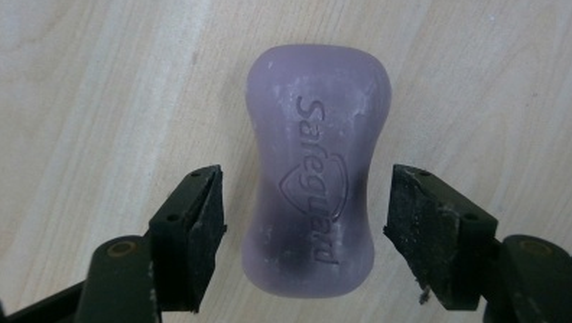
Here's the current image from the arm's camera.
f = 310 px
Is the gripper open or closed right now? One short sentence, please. The gripper is open.
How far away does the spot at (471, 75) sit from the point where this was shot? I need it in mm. Approx. 130 millimeters
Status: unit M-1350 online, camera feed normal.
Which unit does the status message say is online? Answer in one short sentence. The status message says unit M-1350 is online.
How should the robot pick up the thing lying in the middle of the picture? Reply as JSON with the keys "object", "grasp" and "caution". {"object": "bar of soap", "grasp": "close gently on both sides of the narrow waist", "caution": "it may be slippery if wet, and squeezing hard could dent it"}
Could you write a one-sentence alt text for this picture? A purple Safeguard soap bar lies on a pale wood-grain surface with black gripper fingers on either side.
